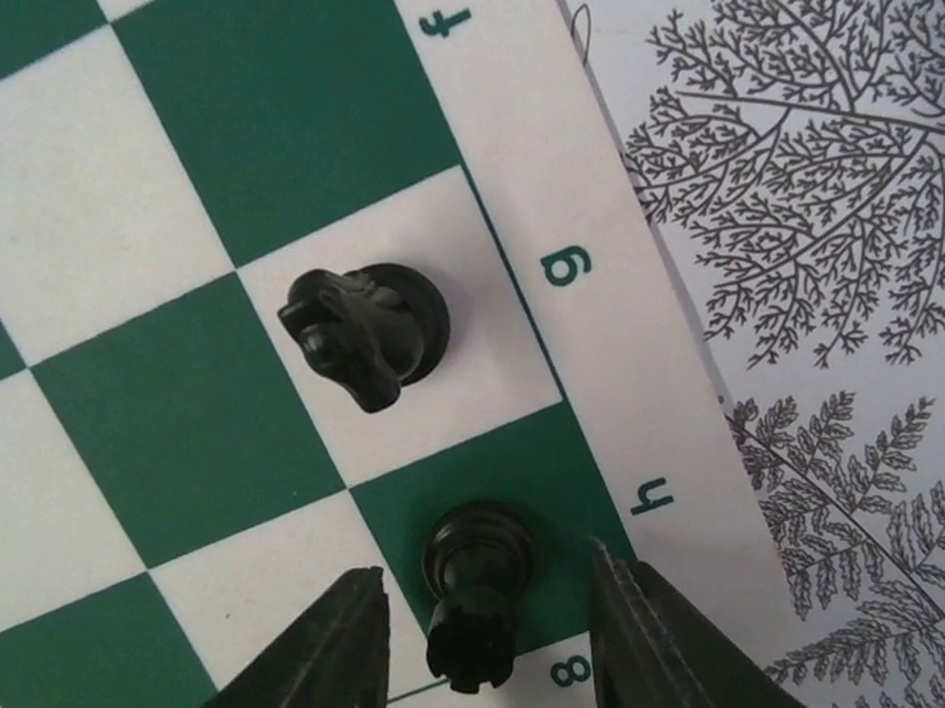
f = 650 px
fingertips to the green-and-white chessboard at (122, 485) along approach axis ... 12 millimeters
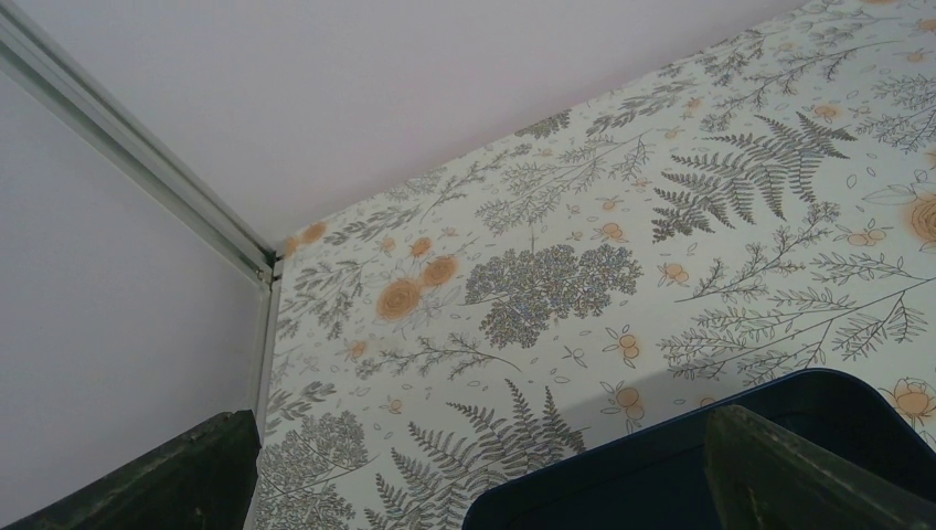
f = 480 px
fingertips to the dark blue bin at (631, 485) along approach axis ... 104 millimeters
